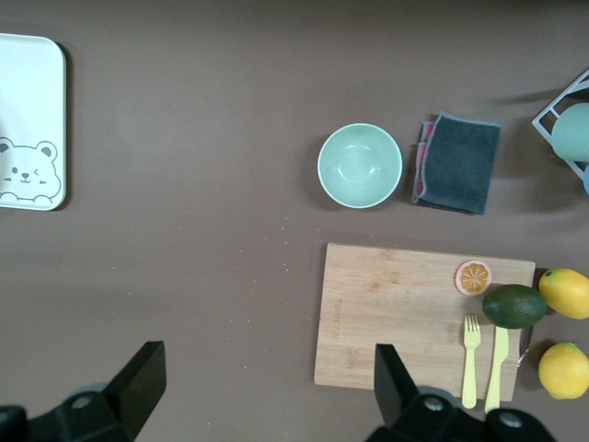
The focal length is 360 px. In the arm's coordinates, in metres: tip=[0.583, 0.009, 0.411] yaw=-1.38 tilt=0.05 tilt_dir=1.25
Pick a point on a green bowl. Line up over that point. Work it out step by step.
Green bowl: at (361, 161)
Where the gripper would land: (298, 235)
Error right in the picture ≈ 0.098 m
Error up in the picture ≈ 0.116 m
Picture right, in the arm's axes = (cos(yaw), sin(yaw)) = (cos(-1.38), sin(-1.38)) = (0.190, -0.982)
Picture up, in the arm's axes = (-sin(yaw), cos(yaw)) = (0.982, 0.190)
Move = error right * picture right + error up * picture up = 0.098 * (0.190, -0.982) + 0.116 * (0.982, 0.190) = (0.133, -0.074) m
Goal = tip + move = (0.583, 0.009) + (0.133, -0.074) = (0.716, -0.065) m
Length of the move = sqrt(0.133^2 + (-0.074)^2) = 0.152 m
Already lined up (within 0.02 m)? 0.152 >= 0.02, so no
